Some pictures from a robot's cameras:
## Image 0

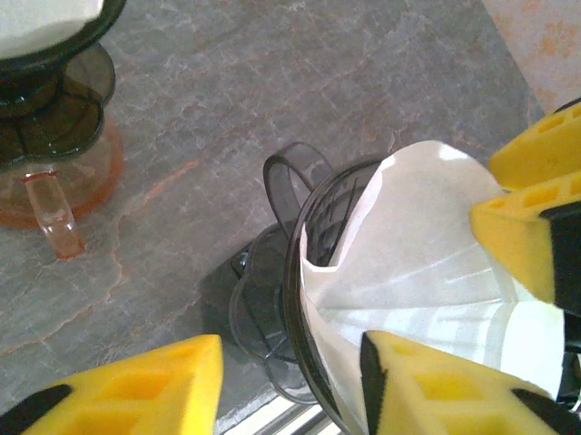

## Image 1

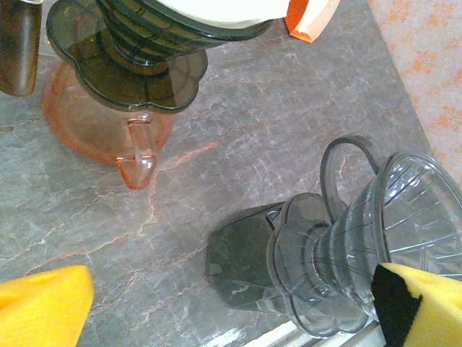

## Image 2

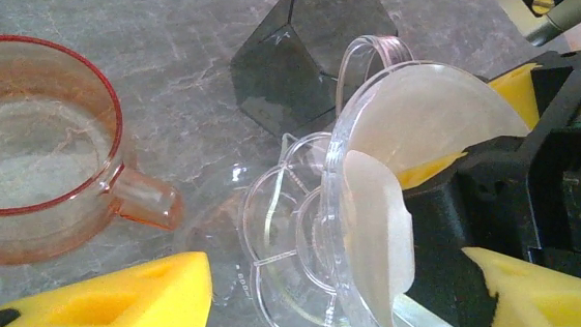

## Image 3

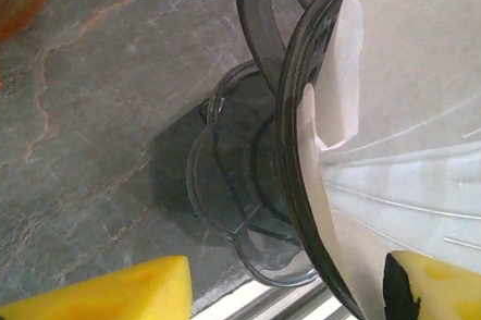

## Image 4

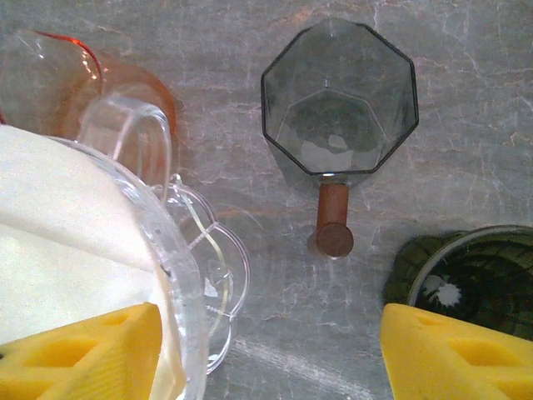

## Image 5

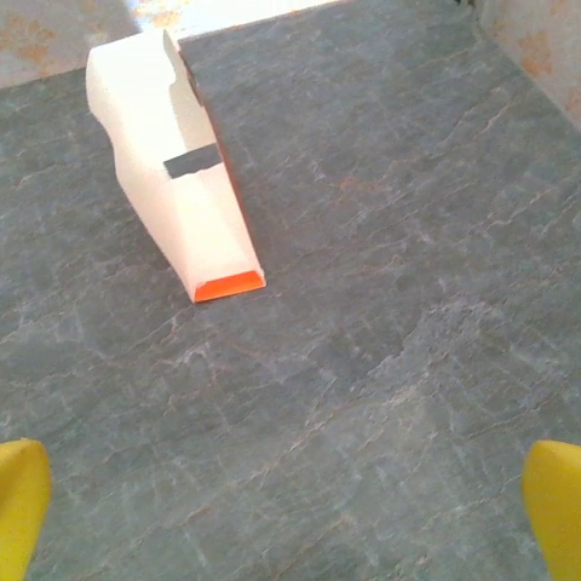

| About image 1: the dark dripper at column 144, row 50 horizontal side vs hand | left |
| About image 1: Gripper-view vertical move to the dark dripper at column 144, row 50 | up |
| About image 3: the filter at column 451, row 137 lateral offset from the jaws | 5.8 cm right |
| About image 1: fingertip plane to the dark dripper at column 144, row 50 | 9.1 cm |
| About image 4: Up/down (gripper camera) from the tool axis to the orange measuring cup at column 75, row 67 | up |
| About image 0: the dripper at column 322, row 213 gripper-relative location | 1.1 cm right, 1.9 cm up, 4.4 cm forward |
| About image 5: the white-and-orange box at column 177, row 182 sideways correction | 6.4 cm left |
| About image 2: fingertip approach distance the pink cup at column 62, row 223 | 9.0 cm |
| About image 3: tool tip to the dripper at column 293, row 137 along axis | 1.0 cm |
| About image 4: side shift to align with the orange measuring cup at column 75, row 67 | 18.1 cm left |
